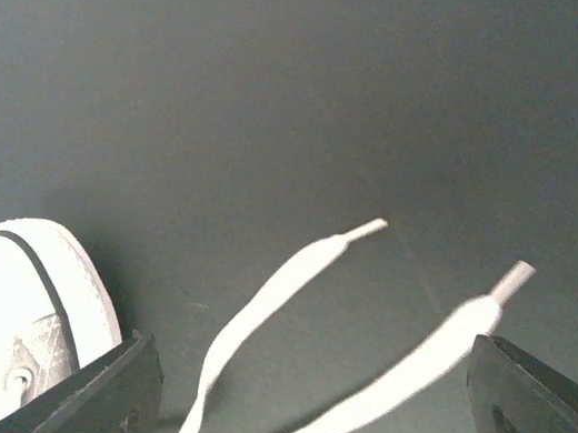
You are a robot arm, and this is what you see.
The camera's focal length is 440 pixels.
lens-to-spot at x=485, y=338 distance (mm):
86
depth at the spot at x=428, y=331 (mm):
171
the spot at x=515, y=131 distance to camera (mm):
169
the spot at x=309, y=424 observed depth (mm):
185
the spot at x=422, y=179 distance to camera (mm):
181
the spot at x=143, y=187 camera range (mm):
237
